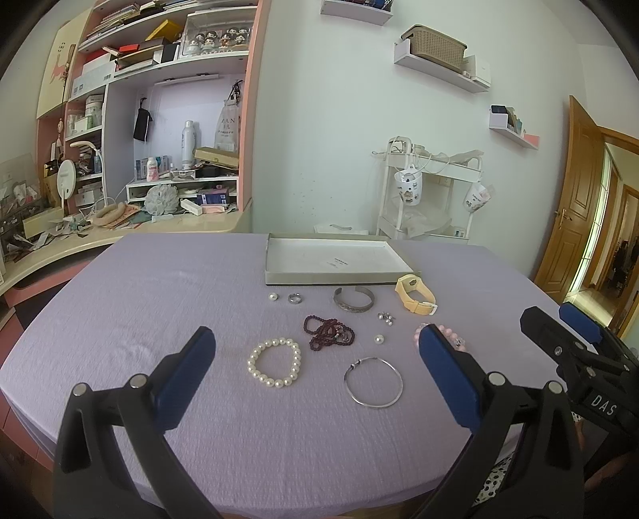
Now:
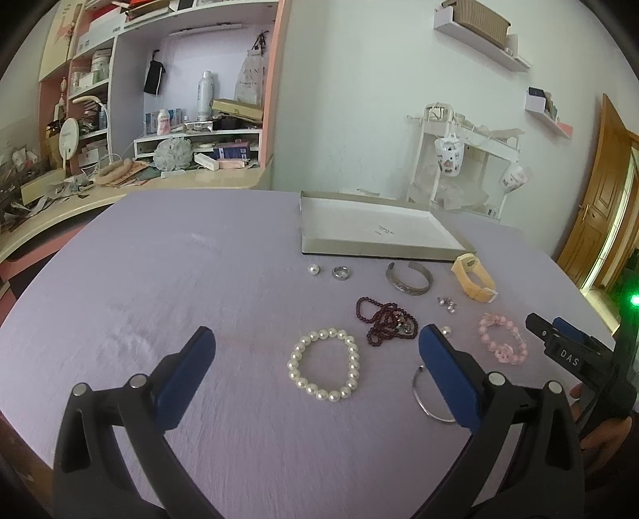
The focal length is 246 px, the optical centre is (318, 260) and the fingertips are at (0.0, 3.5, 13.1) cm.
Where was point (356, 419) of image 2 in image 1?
[295, 400]
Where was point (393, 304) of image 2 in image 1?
[334, 320]
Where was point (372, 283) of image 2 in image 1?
[320, 304]
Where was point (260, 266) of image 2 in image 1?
[232, 296]
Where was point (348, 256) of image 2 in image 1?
[303, 285]
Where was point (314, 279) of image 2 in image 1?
[273, 303]
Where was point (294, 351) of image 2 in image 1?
[252, 353]
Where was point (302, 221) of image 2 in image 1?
[266, 259]
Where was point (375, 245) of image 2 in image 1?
[327, 274]
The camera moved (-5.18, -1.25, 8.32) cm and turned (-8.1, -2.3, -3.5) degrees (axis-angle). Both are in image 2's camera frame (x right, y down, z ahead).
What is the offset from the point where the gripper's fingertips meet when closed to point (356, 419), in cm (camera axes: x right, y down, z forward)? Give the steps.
In image 1: (295, 400)
Lens distortion: too large to triangulate
Depth ≈ 16.1 cm
Right of the camera ≈ 2.9 cm
Down from the camera ≈ 12.3 cm
Offset = (right, down, depth) - fingertips = (2.9, 12.3, 16.1) - (0.0, 3.5, 13.1) = (2.9, 8.8, 3.0) cm
Would the fingertips close on that exact spot? no
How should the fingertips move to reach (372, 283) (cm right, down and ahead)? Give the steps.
In image 1: (320, 304)
Lens distortion: small
With the camera's turn undone = (320, 304) rotated by (8.1, 2.3, 3.5) degrees = (328, 269)
Parallax in x = 328 - 372 = -44 px
Pixels from centre = 328 - 318 = 10 px
Depth = (focal length · move right - pixels from centre · move ahead) / parallax = (246 · (-5.18) - 10 · 8.32) / (-44) = (-1274.28 - 83.2) / (-44) = -1357.48 / (-44) = 30.9 cm
Right of the camera = (x - centre x) · depth / focal length = (372 - 318) · 30.9 / 246 = 6.8 cm
Down from the camera = (y - centre y) · depth / focal length = (283 - 260) · 30.9 / 246 = 2.9 cm
Offset = (right, down, depth) - fingertips = (6.8, 2.9, 30.9) - (0.0, 3.5, 13.1) = (6.8, -0.6, 17.8) cm
Would the fingertips close on that exact spot? no
